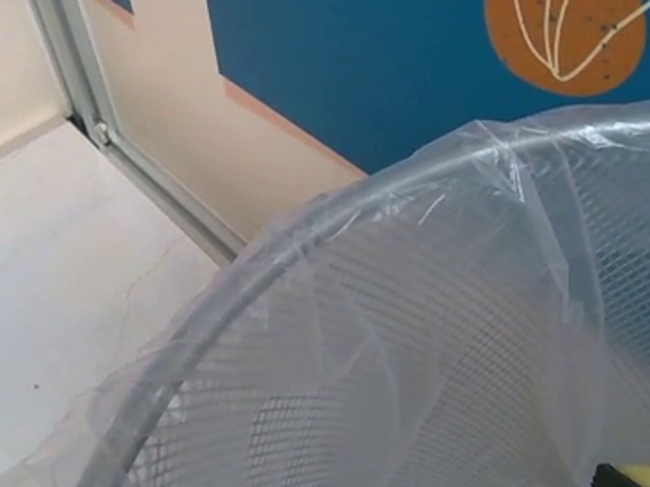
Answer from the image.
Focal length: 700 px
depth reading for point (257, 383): 0.16 metres.
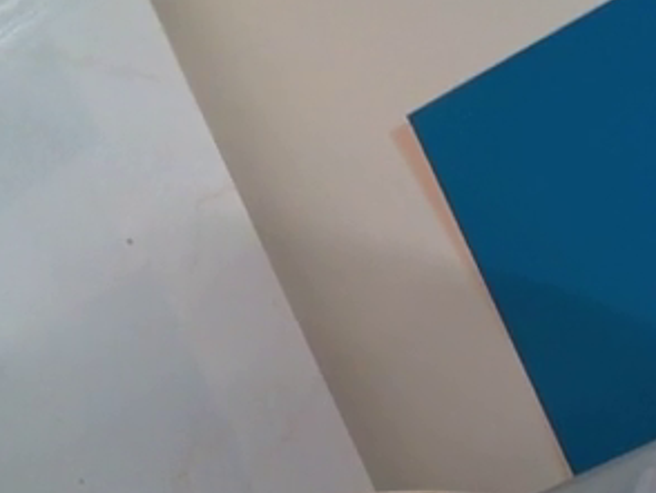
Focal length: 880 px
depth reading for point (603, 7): 0.60 metres.
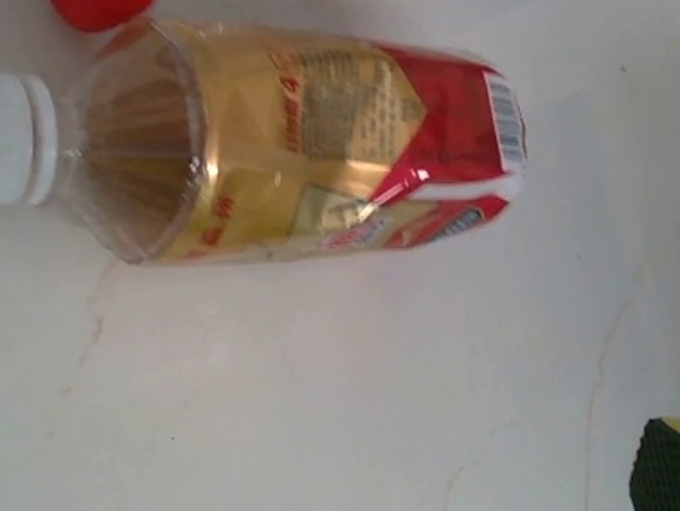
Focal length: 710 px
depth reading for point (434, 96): 0.22 metres.
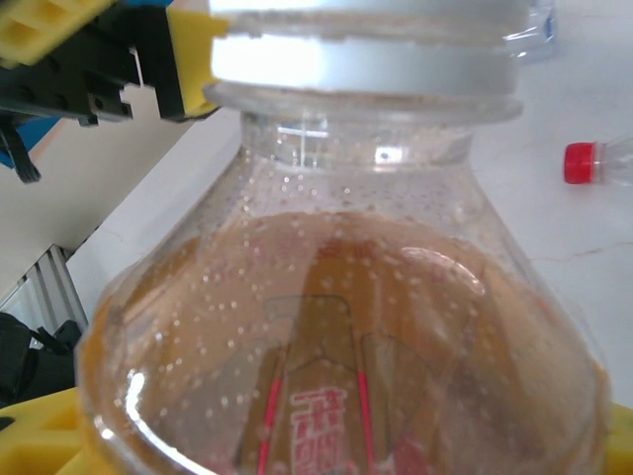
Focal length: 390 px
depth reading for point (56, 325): 0.56 metres.
